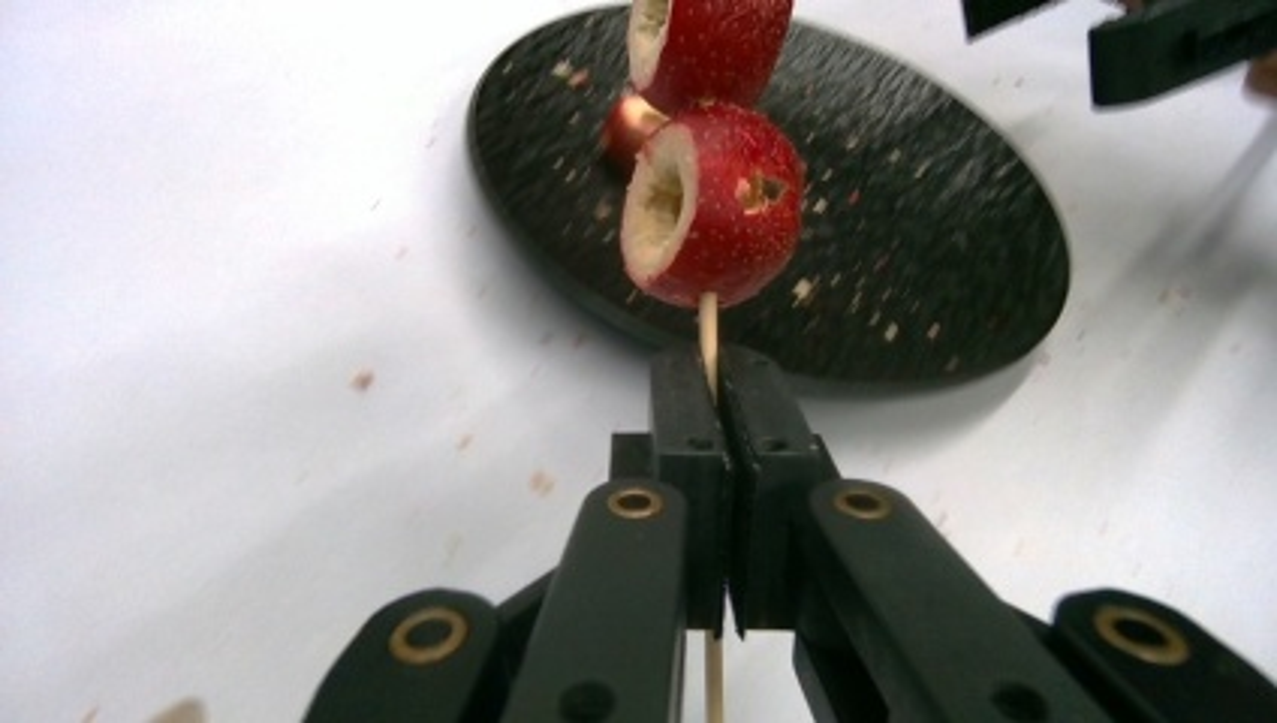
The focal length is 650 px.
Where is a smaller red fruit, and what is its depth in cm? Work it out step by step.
Location: (712, 218)
Endpoints: (706, 289), (720, 103)
Apparent size = √((720 − 706)² + (289 − 103)²) = 187 px
True size ≈ 2.3 cm
Depth = focal length × true size / apparent size = 650 × 2.3 / 187 = 8.0 cm
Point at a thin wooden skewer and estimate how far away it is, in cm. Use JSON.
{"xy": [706, 296], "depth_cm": 8.9}
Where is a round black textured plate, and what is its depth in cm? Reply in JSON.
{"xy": [917, 296], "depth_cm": 20.5}
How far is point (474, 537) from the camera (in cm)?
14.9
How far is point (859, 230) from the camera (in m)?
0.228
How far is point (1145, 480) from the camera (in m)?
0.192
